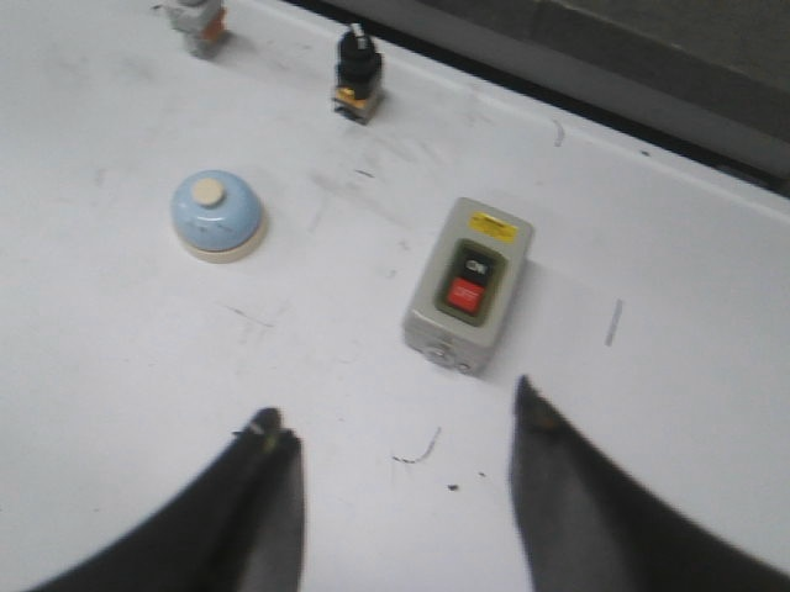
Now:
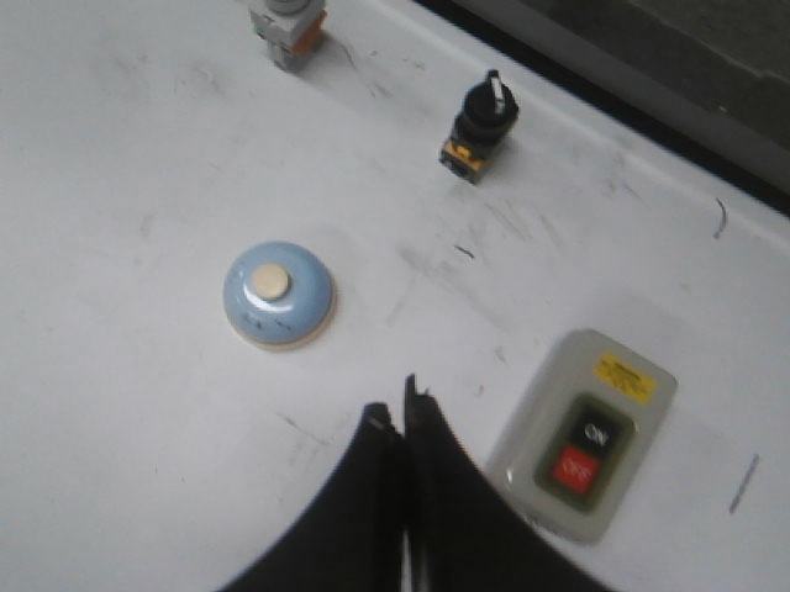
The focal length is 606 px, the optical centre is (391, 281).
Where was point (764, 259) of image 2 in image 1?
[594, 156]
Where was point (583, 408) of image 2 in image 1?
[463, 250]
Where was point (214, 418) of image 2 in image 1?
[172, 318]
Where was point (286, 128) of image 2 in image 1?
[208, 99]
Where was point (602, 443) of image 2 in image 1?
[483, 272]
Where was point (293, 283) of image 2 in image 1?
[227, 193]
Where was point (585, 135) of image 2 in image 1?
[446, 84]
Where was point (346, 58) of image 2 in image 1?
[248, 47]
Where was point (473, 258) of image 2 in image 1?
[372, 178]
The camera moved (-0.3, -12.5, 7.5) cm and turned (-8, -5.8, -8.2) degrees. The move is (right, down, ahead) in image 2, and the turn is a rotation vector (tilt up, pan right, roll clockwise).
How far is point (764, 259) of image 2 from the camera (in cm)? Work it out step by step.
Same point in image 1: (594, 156)
Lens distortion: small
With the camera's turn undone = (594, 156) rotated by (8, 5.8, 8.2) degrees = (698, 95)
Parallax in y = 95 − 259 = -164 px
Pixels from centre = 95 − 281 = -186 px
Depth = (focal length × move down − pixels from centre × move ahead) ÷ parallax = (606 × (-12.5) − (-186) × 7.5) ÷ (-164) = (-7575 − (-1395)) ÷ (-164) = -6180 ÷ (-164) = 37.7 cm
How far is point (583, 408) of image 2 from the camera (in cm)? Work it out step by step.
Same point in image 1: (463, 250)
Lens distortion: small
With the camera's turn undone = (463, 250) rotated by (8, 5.8, 8.2) degrees = (538, 178)
Parallax in y = 178 − 408 = -230 px
Pixels from centre = 178 − 281 = -103 px
Depth = (focal length × move down − pixels from centre × move ahead) ÷ parallax = (606 × (-12.5) − (-103) × 7.5) ÷ (-230) = (-7575 − (-772.5)) ÷ (-230) = -6802.5 ÷ (-230) = 29.6 cm
